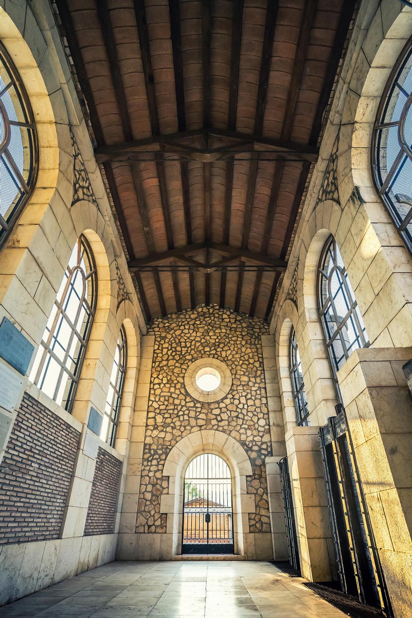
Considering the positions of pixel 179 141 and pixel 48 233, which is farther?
pixel 179 141

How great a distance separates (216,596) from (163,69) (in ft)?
19.1

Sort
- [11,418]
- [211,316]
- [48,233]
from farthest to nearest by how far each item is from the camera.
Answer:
[211,316] → [48,233] → [11,418]

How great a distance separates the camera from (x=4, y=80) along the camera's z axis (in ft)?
10.8

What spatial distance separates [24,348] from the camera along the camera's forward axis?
319 cm

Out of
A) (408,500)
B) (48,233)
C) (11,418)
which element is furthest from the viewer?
(48,233)

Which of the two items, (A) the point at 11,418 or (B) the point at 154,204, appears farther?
(B) the point at 154,204

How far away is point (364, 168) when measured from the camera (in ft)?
12.3

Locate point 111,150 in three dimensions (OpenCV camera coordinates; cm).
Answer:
(-133, -223, 479)

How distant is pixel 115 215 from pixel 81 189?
118 centimetres

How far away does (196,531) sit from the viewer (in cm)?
714

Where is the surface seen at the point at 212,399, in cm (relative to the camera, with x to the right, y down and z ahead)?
(14, 199, 748)

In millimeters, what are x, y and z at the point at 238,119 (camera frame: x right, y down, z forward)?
(470, -2770, 4973)

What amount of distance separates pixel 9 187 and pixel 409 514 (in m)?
4.20

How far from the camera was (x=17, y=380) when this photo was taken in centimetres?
308

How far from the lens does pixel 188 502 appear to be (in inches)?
280

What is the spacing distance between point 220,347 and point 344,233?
4708 mm

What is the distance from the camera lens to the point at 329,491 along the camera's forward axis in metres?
3.84

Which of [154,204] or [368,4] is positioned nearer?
[368,4]

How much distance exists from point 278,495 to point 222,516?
148 cm

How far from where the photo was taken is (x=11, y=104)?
3.37 metres

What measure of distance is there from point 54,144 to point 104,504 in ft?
17.5

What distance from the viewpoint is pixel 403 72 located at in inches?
129
